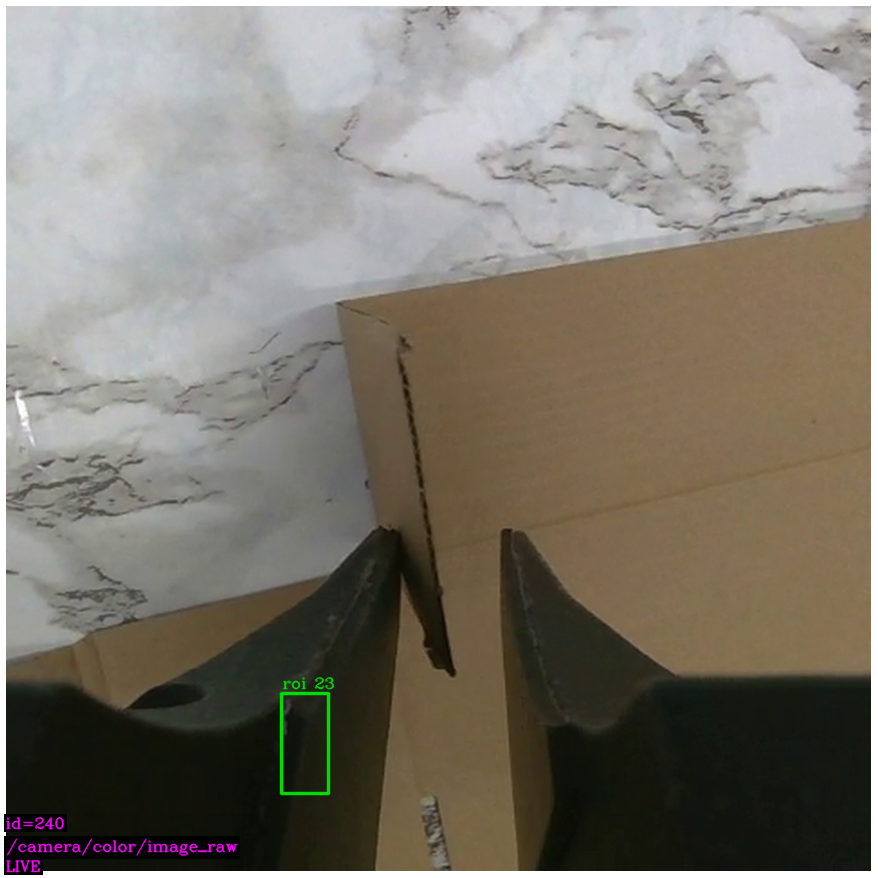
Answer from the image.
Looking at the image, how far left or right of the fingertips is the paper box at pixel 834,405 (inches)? right: 3.9 inches
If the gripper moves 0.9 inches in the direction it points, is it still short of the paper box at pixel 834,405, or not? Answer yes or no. yes
